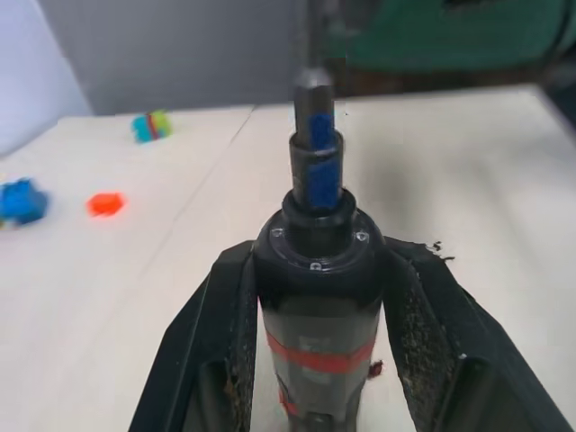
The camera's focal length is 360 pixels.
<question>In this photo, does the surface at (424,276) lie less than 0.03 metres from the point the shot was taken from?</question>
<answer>No.</answer>
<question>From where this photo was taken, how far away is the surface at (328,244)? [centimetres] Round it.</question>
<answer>8 centimetres.</answer>
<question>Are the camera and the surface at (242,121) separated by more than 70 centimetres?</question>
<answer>No.</answer>
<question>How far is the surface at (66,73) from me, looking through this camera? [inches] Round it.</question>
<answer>28 inches.</answer>
